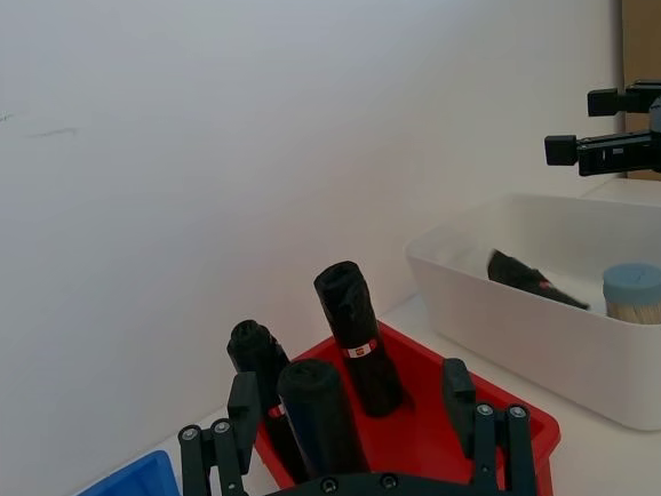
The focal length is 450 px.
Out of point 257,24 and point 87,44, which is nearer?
point 87,44

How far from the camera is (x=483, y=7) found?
2.024 feet

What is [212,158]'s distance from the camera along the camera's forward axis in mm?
486

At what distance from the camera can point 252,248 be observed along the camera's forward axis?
0.530 meters

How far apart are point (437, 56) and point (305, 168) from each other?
0.245 metres

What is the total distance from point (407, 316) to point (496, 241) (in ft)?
0.525

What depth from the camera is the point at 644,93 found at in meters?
0.302

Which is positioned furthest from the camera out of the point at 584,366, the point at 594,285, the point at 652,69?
the point at 652,69

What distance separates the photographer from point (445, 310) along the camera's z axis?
51.3cm

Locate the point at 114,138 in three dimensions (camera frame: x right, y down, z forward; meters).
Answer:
(-0.212, -0.108, 0.438)

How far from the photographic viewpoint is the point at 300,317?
58.1 cm

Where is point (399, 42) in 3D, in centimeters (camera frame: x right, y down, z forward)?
(8.8, -26.3, 56.6)

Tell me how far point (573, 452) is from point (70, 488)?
499mm

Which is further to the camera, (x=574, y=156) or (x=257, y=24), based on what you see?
(x=257, y=24)

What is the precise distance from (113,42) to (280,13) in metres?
0.178

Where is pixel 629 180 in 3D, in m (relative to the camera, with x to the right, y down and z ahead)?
(0.551, -0.125, 0.818)

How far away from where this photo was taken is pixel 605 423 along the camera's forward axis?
38.4 cm

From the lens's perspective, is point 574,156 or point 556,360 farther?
point 556,360

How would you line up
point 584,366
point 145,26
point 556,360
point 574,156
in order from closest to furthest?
1. point 574,156
2. point 584,366
3. point 556,360
4. point 145,26

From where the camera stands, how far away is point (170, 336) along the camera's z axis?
0.505 meters

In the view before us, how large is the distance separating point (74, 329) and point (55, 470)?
0.506ft

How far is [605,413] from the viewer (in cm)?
37.9

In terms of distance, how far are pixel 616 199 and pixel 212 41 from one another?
2.291 feet
